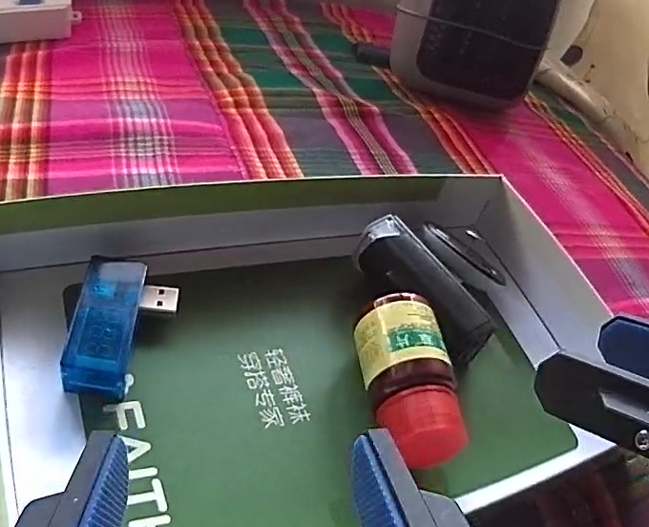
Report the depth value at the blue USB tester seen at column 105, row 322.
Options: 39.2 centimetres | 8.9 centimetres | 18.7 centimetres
18.7 centimetres
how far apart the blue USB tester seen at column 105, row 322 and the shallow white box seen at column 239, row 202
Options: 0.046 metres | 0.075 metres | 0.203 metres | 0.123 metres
0.075 metres
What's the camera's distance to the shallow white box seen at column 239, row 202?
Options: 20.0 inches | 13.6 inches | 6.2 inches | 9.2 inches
9.2 inches
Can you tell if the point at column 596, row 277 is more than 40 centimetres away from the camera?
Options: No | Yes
No
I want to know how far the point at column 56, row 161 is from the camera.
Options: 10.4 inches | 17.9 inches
10.4 inches
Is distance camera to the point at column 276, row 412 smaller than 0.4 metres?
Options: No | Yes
Yes
